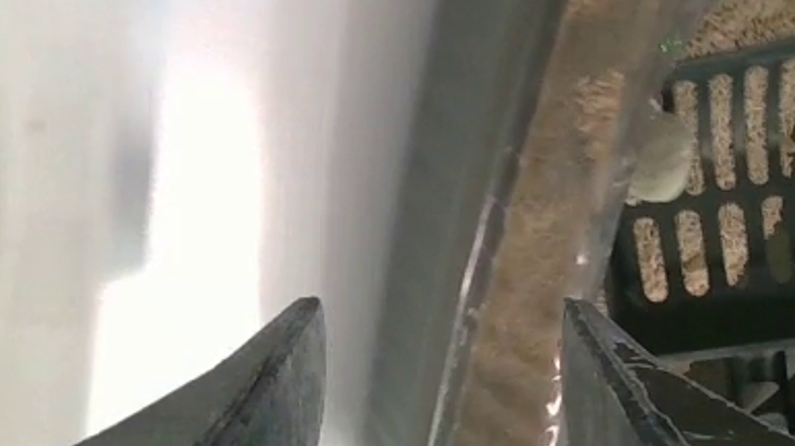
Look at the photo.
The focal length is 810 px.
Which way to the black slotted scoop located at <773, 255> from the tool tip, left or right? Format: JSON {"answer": "right"}
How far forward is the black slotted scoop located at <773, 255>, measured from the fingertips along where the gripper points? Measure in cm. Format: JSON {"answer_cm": 8.8}
